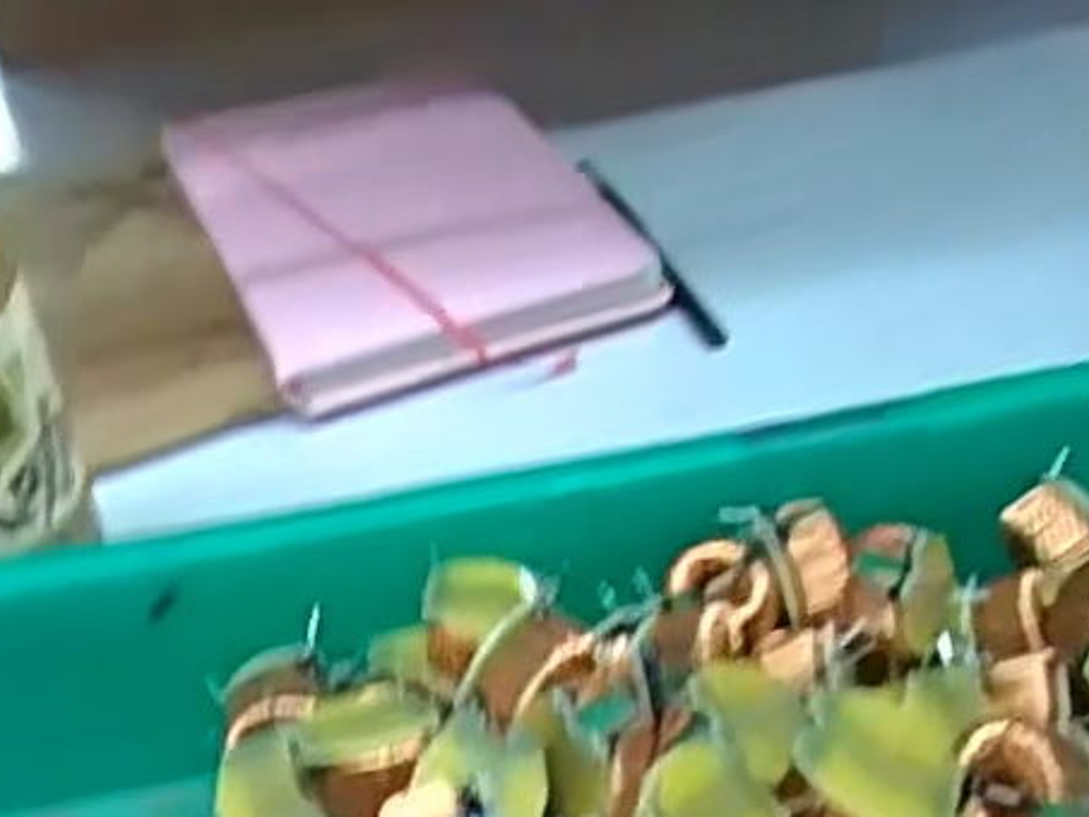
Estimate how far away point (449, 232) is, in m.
0.572
